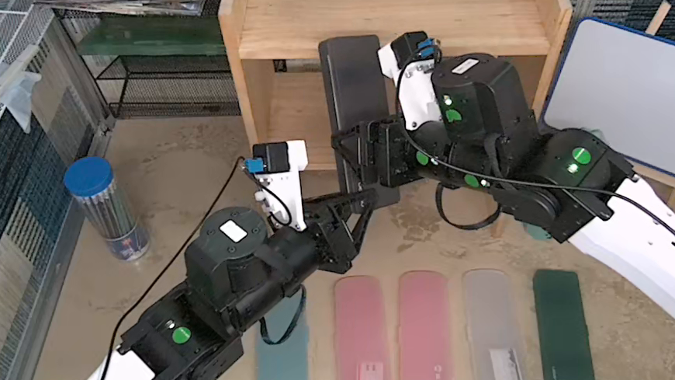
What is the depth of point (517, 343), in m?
0.903
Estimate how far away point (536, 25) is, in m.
0.728
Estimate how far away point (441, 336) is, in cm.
92.2
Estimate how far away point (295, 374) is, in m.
0.882
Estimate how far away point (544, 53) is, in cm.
70.8
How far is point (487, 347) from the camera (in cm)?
89.6
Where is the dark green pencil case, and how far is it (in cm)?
(565, 332), 91.7 cm
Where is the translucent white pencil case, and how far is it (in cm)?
(496, 346), 89.6 cm
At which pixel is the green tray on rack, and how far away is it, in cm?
(112, 35), 101.0 cm
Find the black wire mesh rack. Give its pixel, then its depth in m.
(132, 85), 1.195 m
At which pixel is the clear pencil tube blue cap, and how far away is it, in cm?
(90, 180), 86.6 cm
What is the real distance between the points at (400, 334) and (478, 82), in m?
0.557
